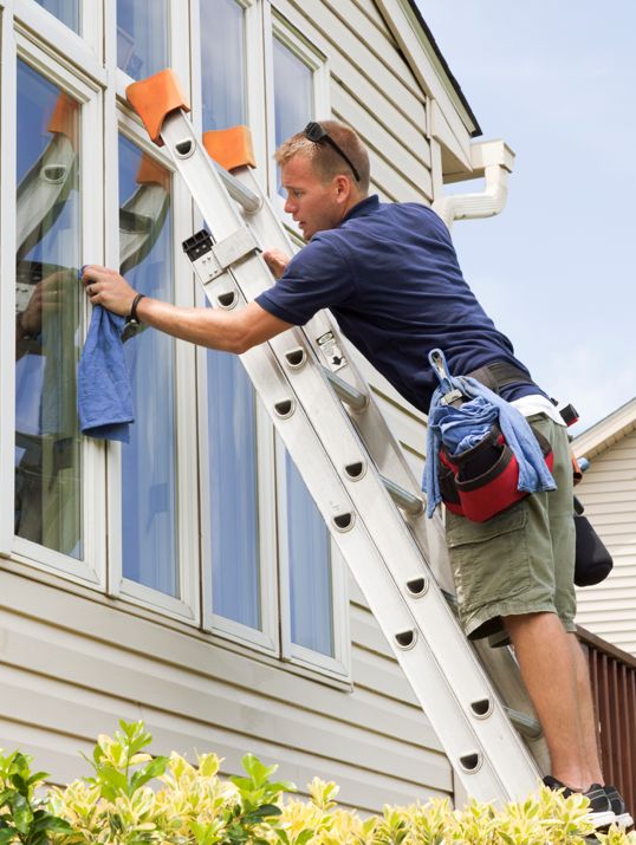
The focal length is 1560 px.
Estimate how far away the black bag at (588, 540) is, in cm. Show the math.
Endpoints: (577, 498), (578, 587)
Real span ≈ 26.0 cm
Apparent span = √((578 − 577)² + (587 − 498)²) = 89 px
Depth = focal length × real span / apparent span = 1560 × 26.0 / 89 = 455.7 cm
